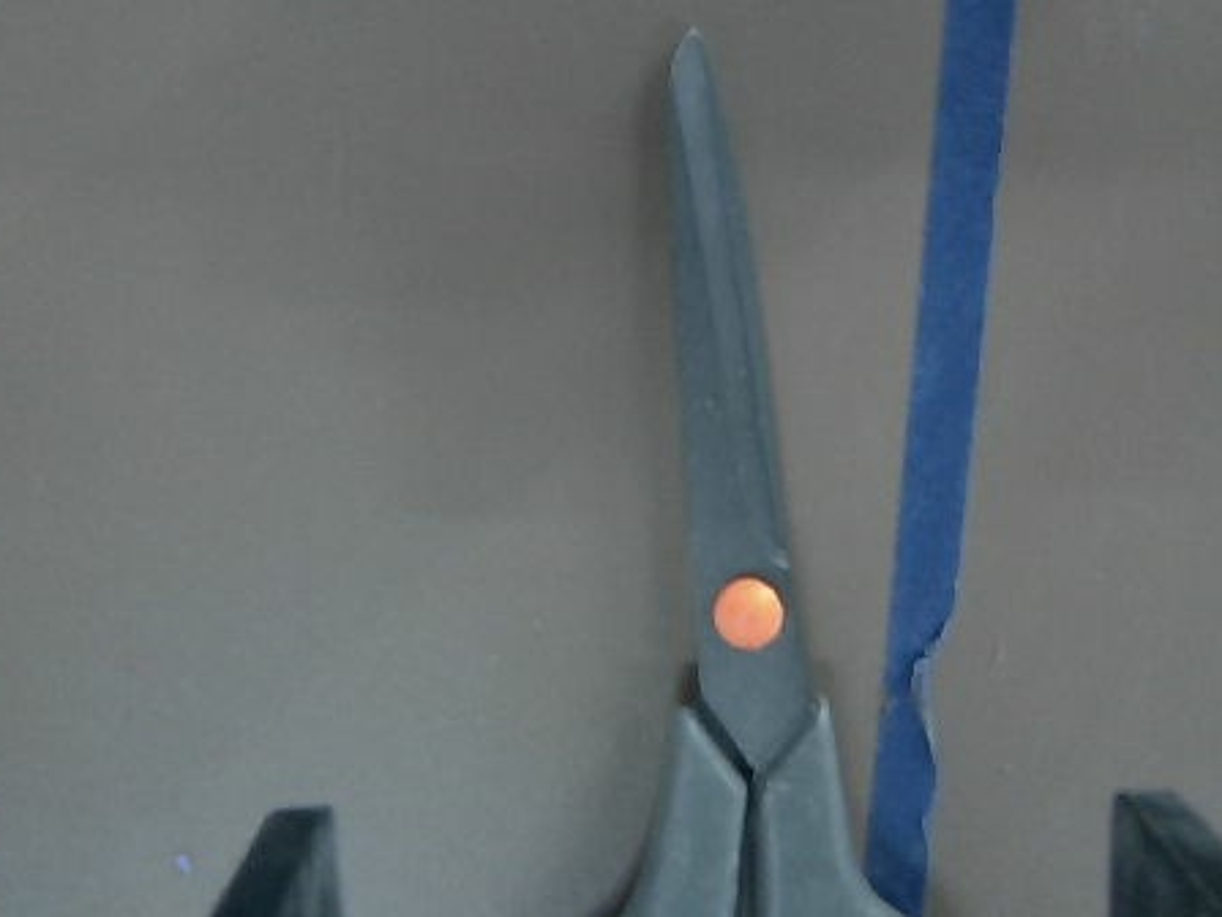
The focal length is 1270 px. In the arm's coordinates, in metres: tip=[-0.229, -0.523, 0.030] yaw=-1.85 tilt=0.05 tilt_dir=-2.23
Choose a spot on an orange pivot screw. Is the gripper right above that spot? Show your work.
Orange pivot screw: pixel (746, 609)
Where the gripper would land: (697, 752)
Error right in the image ≈ 0.007 m
Error up in the image ≈ 0.022 m
Image right, in the arm's axes = (cos(yaw), sin(yaw)) = (cos(-1.85), sin(-1.85)) = (-0.276, -0.961)
Image up, in the arm's axes = (-sin(yaw), cos(yaw)) = (0.961, -0.276)
Move = error right × image right + error up × image up = 0.007 × (-0.276, -0.961) + 0.022 × (0.961, -0.276) = (0.019, -0.013) m
Target = tip + move = (-0.229, -0.523) + (0.019, -0.013) = (-0.210, -0.536) m
Length of the move = √(0.019² + (-0.013)²) = 0.023 m
Lined up (within 0.02 m)? 0.023 ≥ 0.02, so no
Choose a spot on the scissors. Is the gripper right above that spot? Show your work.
Scissors: pixel (754, 910)
Where the gripper would land: (697, 752)
Error right in the image ≈ 0.008 m
Error up in the image ≈ -0.026 m
Image right, in the arm's axes = (cos(yaw), sin(yaw)) = (cos(-1.85), sin(-1.85)) = (-0.276, -0.961)
Image up, in the arm's axes = (-sin(yaw), cos(yaw)) = (0.961, -0.276)
Move = error right × image right + error up × image up = 0.008 × (-0.276, -0.961) + (-0.026) × (0.961, -0.276) = (-0.027, -0.001) m
Target = tip + move = (-0.229, -0.523) + (-0.027, -0.001) = (-0.256, -0.524) m
Length of the move = √((-0.027)² + (-0.001)²) = 0.027 m
Lined up (within 0.02 m)? 0.027 ≥ 0.02, so no
